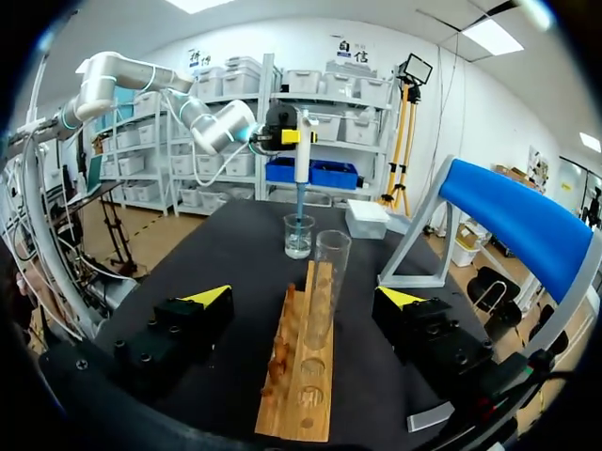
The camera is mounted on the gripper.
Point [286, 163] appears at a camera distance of 2.18 metres.
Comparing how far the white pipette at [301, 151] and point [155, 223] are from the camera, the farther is point [155, 223].
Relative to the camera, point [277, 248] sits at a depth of 0.47 metres.
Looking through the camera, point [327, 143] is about 1.64 metres away.
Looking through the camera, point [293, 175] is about 1.76 metres away.
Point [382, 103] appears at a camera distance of 1.46 metres.
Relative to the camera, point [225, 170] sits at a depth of 2.00 metres.
